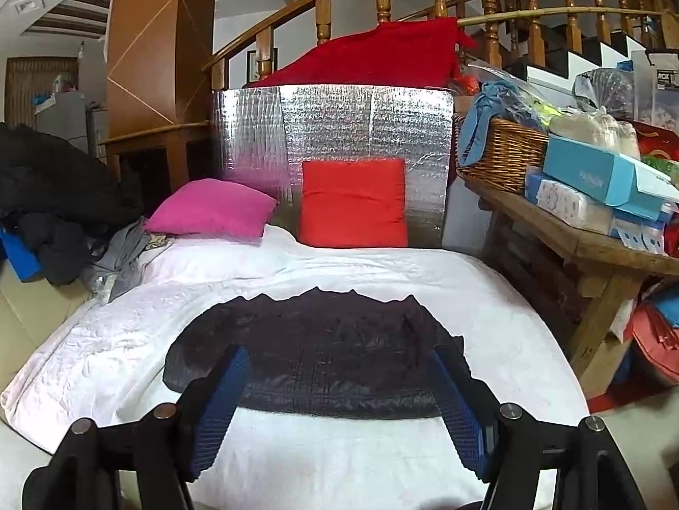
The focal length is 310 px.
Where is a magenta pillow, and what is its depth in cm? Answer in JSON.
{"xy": [205, 206], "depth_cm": 91.6}
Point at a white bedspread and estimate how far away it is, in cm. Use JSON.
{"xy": [284, 468], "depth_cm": 36.2}
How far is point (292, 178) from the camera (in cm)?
129.1
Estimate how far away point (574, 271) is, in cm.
75.7
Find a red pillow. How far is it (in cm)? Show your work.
Location: (352, 206)
Edges: (302, 204), (404, 202)
Size in the image = √((404 − 302)² + (204 − 202)²) = 102 px
Actual size ≈ 39.5 cm
Distance from the camera = focal length × actual size ÷ size in the image = 310 × 39.5 ÷ 102 = 120.0 cm
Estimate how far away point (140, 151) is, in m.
1.033
